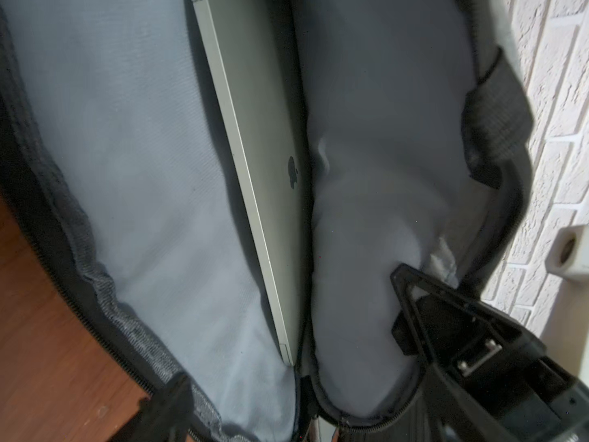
**Question:** Which is farther out, point 72,24 or the laptop seen at 264,141?
**Answer:** laptop seen at 264,141

**Question:** What depth would a depth sensor at the camera report for point 3,325, in inches? Leave out the unit.
**Answer:** 5

**Question:** Point 254,68: less than 4 inches from camera? Yes or no?
**Answer:** no

**Question:** From point 72,24, how far is the laptop seen at 264,141, in inches? Leave out the unit.
**Answer:** 5

**Question:** What is the depth value of point 310,348, in inches? Leave out the unit.
**Answer:** 11

**Question:** How far from the camera would you say point 538,156 is, in inches? Leave out the unit.
**Answer:** 19

